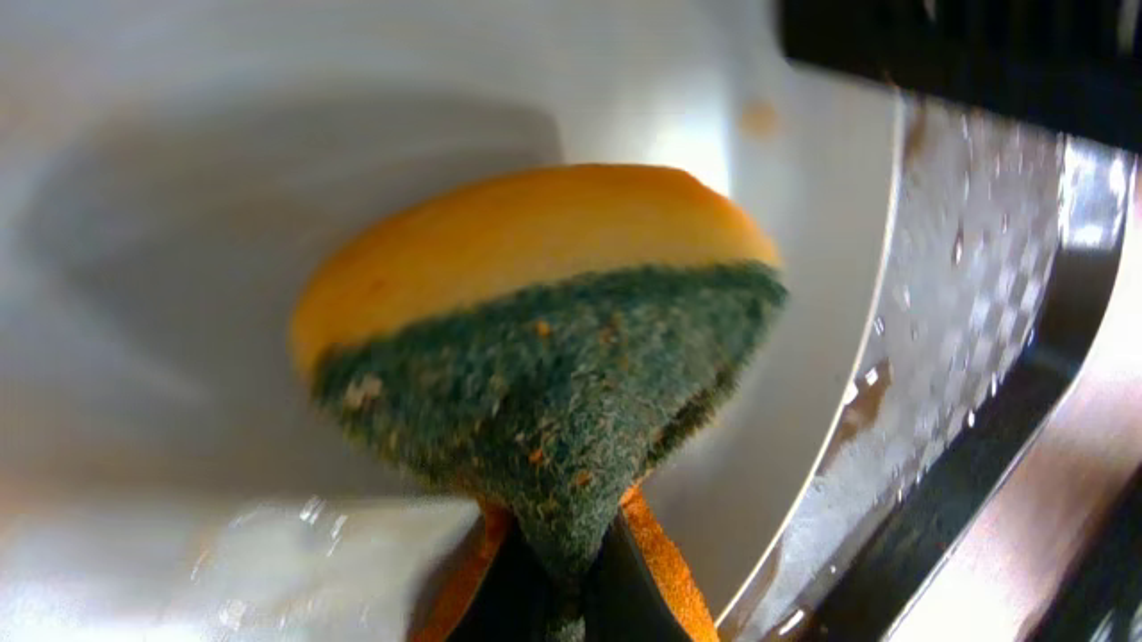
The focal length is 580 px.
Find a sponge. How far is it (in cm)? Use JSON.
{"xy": [529, 327], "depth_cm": 6.7}
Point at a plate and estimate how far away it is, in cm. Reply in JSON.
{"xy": [223, 127], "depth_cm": 7.1}
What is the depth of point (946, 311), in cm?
17.6
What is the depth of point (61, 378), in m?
0.068
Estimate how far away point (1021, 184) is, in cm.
18.3
